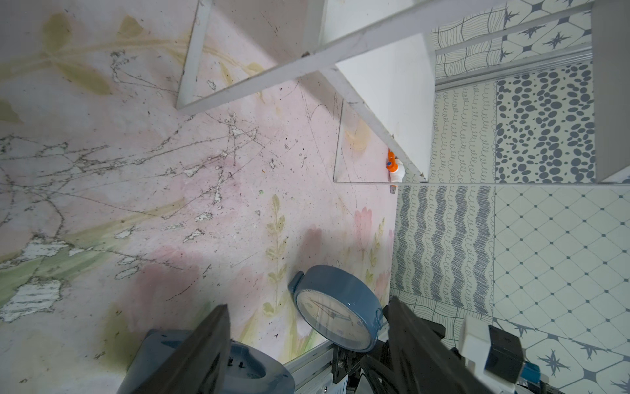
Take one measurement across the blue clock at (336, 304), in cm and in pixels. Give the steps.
Actual span ≈ 13.2 cm
Opposite edges: (294, 276), (377, 332)
Span in pixels = √((377 − 294)² + (332 − 276)²) = 100 px
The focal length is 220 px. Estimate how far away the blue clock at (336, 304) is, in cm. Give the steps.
Depth = focal length × actual span ÷ span in pixels = 220 × 13.2 ÷ 100 = 29.0 cm
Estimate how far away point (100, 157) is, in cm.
16.6
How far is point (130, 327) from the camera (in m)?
0.183
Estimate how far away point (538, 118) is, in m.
0.635
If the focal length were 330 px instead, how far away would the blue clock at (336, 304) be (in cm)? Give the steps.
Depth = focal length × actual span ÷ span in pixels = 330 × 13.2 ÷ 100 = 43.6 cm
